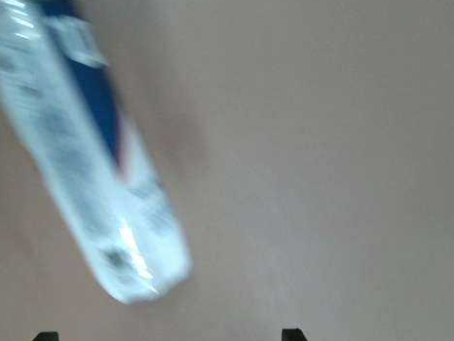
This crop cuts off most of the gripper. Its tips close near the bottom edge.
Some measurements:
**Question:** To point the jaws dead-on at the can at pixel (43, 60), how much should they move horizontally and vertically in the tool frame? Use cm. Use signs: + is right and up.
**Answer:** -7.1, 12.9

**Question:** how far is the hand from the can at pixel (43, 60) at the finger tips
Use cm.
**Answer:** 15.7

